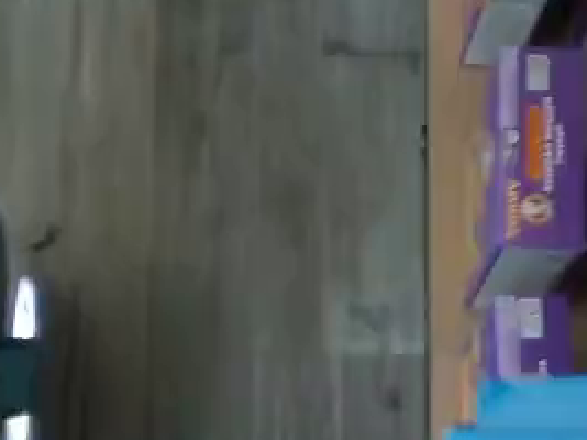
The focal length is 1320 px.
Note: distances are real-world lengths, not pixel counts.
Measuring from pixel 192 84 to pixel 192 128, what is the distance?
1.55 inches

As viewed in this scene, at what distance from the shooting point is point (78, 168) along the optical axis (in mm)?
1126

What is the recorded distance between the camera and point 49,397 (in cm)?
107.2

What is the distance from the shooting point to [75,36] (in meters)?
1.16

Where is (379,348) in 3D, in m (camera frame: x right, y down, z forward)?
(0.069, 0.105, 1.082)

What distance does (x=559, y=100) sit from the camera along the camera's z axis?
33.54 inches

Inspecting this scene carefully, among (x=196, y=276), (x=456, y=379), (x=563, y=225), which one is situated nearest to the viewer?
(x=563, y=225)

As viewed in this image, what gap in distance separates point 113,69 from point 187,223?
14.8cm

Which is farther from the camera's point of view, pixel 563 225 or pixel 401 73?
pixel 401 73

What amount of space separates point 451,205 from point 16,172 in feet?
1.17

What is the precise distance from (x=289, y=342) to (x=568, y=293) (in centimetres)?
24.8

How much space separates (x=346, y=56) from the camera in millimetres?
1157

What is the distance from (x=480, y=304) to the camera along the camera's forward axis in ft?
3.22

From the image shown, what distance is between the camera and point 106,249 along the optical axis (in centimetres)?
110.6

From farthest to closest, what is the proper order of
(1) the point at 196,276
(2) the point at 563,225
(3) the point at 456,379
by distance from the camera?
1. (1) the point at 196,276
2. (3) the point at 456,379
3. (2) the point at 563,225

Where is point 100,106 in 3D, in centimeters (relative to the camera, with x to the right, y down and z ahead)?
(-15.9, -9.3, 114.2)

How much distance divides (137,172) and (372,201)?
0.20 meters

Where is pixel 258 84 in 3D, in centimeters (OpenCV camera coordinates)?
(-2.9, -11.5, 114.8)

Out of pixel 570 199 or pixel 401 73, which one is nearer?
pixel 570 199

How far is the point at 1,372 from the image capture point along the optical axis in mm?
721

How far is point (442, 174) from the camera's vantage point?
1.05 metres

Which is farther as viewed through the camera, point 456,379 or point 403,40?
point 403,40
